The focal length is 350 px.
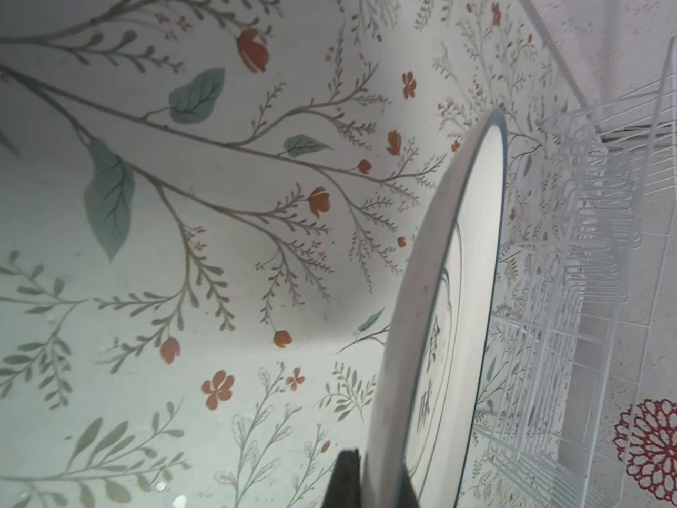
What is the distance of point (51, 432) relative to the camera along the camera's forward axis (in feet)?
0.450

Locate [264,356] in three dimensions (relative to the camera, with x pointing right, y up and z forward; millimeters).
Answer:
(-38, -52, 192)

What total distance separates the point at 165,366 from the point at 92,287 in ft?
0.140

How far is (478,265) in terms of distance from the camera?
16.1cm

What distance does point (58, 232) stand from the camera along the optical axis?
13.3 cm

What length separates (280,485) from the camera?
208mm

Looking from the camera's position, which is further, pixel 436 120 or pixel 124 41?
pixel 436 120

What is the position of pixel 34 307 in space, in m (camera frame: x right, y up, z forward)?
(-0.103, -0.018, 0.131)

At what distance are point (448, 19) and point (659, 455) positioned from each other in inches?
31.03

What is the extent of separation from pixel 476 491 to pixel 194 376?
1.281ft

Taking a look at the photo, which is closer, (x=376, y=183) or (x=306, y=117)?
(x=306, y=117)

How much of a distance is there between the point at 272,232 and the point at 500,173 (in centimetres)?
11.3

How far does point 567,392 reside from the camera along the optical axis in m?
0.633

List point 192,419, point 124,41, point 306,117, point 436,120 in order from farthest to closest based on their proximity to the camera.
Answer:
point 436,120 > point 306,117 > point 192,419 > point 124,41

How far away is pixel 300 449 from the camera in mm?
215

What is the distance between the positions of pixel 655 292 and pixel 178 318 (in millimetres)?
802

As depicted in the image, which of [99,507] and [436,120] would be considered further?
[436,120]

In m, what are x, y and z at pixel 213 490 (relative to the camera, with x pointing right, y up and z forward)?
(-0.062, -0.112, 0.181)

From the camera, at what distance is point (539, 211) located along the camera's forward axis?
0.437m

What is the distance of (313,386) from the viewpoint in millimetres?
216

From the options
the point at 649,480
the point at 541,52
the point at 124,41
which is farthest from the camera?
the point at 649,480

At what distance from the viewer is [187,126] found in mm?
157
